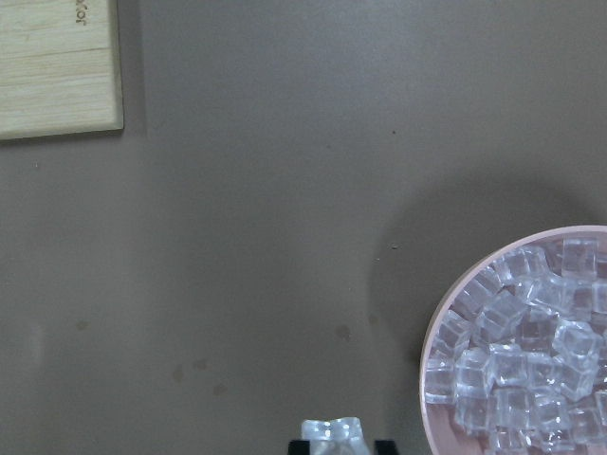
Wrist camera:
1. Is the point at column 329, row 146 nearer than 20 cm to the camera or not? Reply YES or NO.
NO
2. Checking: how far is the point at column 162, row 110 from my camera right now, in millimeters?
376 mm
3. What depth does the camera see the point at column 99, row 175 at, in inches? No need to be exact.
15 in
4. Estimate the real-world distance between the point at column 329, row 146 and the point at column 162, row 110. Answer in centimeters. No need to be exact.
15 cm
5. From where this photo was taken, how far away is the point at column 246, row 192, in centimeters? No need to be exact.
37 cm
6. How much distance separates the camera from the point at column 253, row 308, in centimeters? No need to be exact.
37 cm
